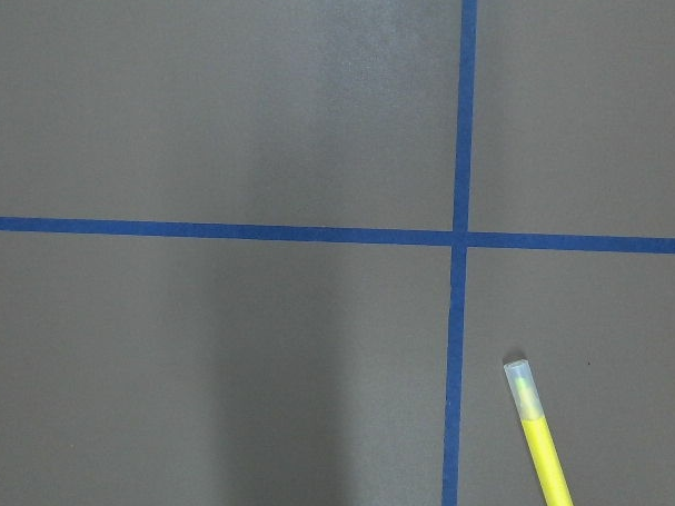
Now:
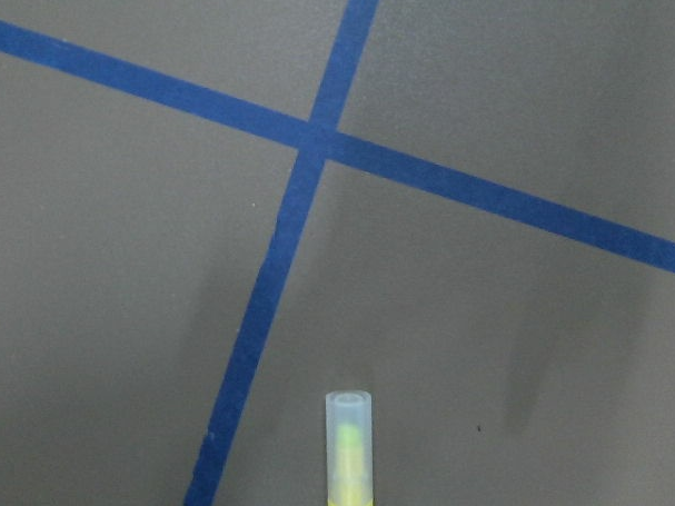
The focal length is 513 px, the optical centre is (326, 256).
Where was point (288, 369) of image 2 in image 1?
[479, 358]
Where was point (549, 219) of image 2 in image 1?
[592, 243]
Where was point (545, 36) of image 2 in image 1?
[559, 153]
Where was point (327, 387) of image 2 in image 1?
[502, 362]
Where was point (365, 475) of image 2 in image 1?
[537, 401]
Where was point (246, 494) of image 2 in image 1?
[476, 429]
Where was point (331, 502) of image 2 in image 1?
[522, 419]
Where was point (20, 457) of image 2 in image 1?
[354, 440]
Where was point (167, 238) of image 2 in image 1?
[398, 308]
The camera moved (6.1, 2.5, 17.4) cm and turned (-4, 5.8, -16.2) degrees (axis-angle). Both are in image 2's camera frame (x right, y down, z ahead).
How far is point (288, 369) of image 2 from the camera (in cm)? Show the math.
Same point in image 1: (479, 358)
Lens distortion: small
Corrected for the turn = (479, 358) rotated by (4, -5.8, 16.2) degrees = (395, 350)
Shift in x = 395 - 288 = 107 px
Pixels from centre = 395 - 326 = 69 px
Depth = (focal length * move right - pixels from centre * move ahead) / shift = (513 * 6.1 - 69 * 17.4) / 107 = (3129.3 - 1200.6) / 107 = 1928.7 / 107 = 18.0 cm
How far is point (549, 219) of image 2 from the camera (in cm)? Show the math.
Same point in image 1: (592, 243)
Lens distortion: small
Corrected for the turn = (592, 243) rotated by (4, -5.8, 16.2) degrees = (528, 273)
Shift in y = 273 - 219 = 54 px
Pixels from centre = 273 - 256 = 17 px
Depth = (focal length * move down - pixels from centre * move ahead) / shift = (513 * 2.5 - 17 * 17.4) / 54 = (1282.5 - 295.8) / 54 = 986.7 / 54 = 18.3 cm
